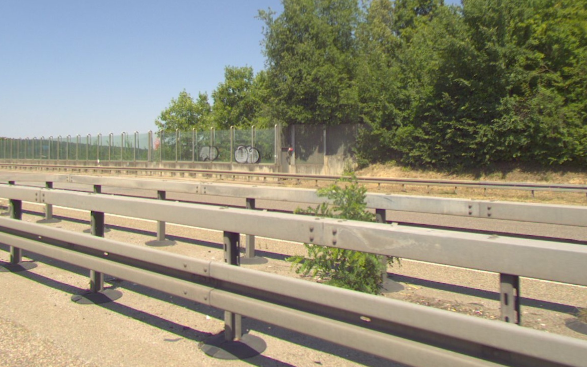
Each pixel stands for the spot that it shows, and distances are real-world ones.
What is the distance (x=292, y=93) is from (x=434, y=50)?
8.95 meters

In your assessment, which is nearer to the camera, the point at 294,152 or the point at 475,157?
the point at 475,157

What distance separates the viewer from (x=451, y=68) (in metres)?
25.7

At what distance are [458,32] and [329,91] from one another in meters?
8.82

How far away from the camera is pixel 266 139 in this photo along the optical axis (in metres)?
35.3

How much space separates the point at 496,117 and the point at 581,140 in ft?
12.6

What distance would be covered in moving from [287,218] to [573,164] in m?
18.4

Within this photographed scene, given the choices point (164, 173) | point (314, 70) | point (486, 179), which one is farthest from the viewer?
point (164, 173)

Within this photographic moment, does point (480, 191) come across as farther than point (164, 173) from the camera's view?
No

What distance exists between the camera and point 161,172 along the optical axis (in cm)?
3733

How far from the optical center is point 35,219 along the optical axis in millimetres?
11060

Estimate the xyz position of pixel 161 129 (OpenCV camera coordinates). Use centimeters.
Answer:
(-1165, -457, 4314)

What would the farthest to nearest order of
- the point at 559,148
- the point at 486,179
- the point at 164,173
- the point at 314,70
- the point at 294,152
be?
the point at 164,173
the point at 294,152
the point at 314,70
the point at 486,179
the point at 559,148

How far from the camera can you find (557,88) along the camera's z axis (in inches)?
1010

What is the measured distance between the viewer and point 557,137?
78.3 ft

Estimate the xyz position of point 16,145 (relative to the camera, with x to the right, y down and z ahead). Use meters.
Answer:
(-32.28, -4.26, 56.42)

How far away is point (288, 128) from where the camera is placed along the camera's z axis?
32.9m

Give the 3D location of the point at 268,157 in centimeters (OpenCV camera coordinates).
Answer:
(-173, -173, 3377)

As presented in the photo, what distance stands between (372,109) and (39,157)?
39.5 meters

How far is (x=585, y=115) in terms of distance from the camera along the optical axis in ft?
81.2

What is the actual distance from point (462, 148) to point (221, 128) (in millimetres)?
18945

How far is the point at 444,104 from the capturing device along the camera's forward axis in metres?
27.6

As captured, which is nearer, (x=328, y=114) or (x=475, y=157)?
(x=475, y=157)
